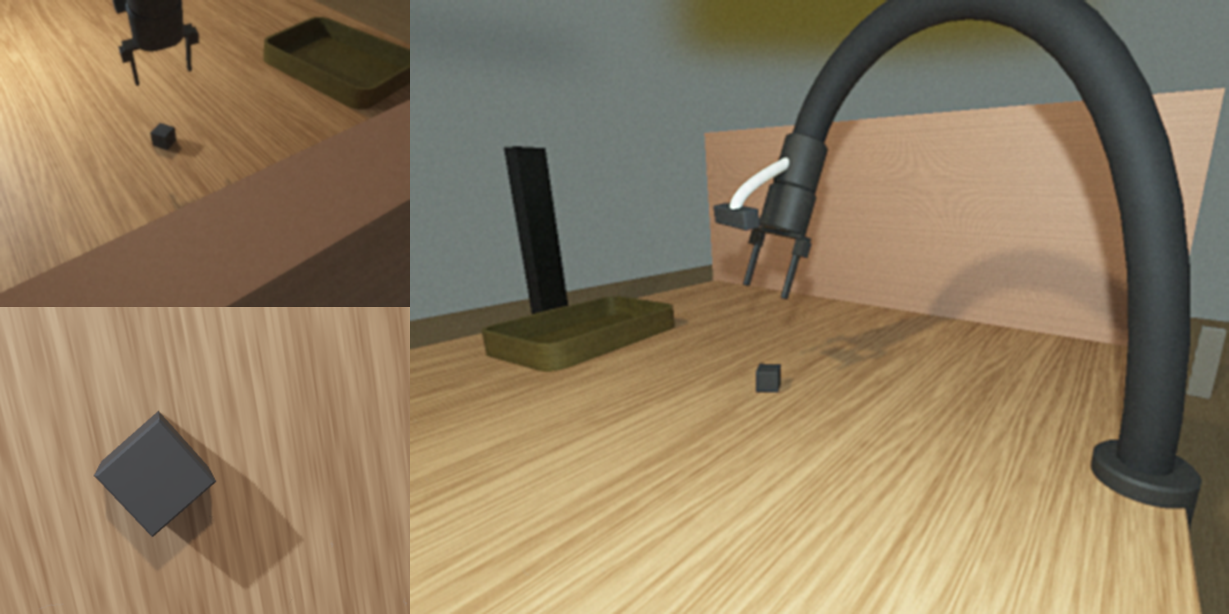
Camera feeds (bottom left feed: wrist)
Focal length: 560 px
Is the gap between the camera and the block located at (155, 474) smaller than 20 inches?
Yes
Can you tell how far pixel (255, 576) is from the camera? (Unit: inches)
9.9 inches
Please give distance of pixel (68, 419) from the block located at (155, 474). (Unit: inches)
2.0 inches
